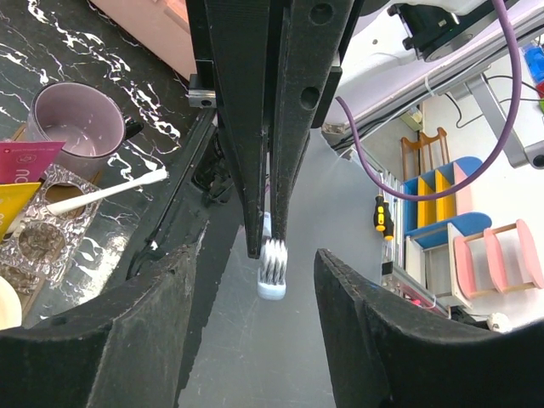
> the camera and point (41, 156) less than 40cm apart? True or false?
True
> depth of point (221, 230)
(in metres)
Approximately 0.579m
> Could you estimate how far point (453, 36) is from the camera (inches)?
Approximately 16.8in
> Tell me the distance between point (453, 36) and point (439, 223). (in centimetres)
Approximately 226.7cm
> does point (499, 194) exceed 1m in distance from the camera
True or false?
True
